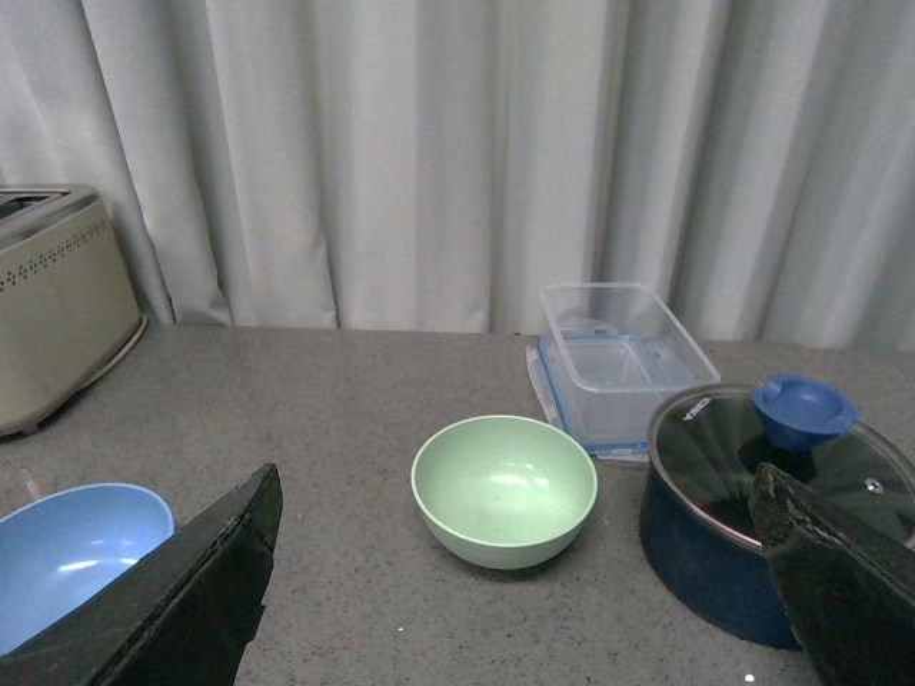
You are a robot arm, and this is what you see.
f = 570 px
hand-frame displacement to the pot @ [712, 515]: 139mm to the right / 177mm down / 161mm forward.
